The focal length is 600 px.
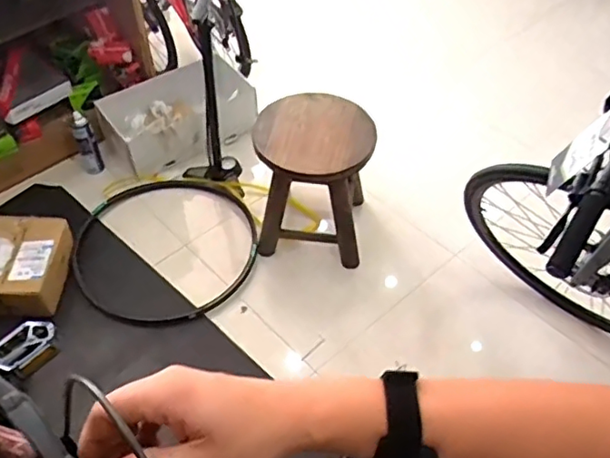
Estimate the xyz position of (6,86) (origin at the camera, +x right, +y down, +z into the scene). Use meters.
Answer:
(-1.025, -0.489, 2.043)

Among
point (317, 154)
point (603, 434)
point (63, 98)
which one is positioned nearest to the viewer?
point (603, 434)

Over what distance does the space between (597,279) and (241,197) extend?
3.843 ft

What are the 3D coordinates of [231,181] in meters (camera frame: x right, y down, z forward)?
(-0.261, -0.167, 2.128)

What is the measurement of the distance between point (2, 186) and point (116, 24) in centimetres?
69.5

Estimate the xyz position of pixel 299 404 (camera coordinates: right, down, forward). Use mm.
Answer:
(-4, 107, 361)

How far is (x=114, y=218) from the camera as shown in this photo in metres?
1.980

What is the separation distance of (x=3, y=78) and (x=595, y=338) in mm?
2108

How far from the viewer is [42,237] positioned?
5.890 feet

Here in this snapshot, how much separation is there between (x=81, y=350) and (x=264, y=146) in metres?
0.795

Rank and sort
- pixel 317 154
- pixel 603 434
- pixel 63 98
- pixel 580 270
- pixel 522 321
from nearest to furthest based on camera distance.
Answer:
pixel 603 434 → pixel 580 270 → pixel 317 154 → pixel 522 321 → pixel 63 98

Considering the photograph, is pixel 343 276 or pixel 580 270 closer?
pixel 580 270

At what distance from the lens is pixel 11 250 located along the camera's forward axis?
177.3cm

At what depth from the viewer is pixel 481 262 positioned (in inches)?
75.16

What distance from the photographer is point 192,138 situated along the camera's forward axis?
83.63 inches

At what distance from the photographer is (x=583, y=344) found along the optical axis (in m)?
1.771

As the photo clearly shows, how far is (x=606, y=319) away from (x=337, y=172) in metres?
0.889

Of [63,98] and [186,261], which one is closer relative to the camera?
[186,261]

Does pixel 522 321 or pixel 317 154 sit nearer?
pixel 317 154

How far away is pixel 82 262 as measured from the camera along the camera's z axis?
6.072 feet

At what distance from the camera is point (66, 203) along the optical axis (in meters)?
2.092

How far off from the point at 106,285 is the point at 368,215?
2.916 feet

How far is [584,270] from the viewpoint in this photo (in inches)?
55.75
